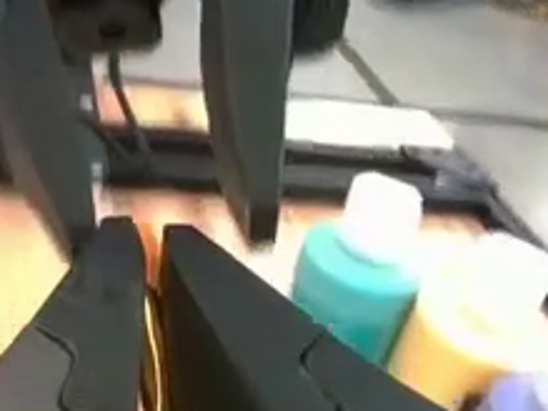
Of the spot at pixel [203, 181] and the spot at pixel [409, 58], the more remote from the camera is the spot at pixel [409, 58].
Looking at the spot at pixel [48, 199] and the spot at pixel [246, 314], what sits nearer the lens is the spot at pixel [246, 314].
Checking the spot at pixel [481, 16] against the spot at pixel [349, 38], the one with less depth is the spot at pixel [349, 38].
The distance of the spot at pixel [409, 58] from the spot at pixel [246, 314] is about 362.9 cm.
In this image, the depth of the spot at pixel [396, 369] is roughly 33.8 cm.
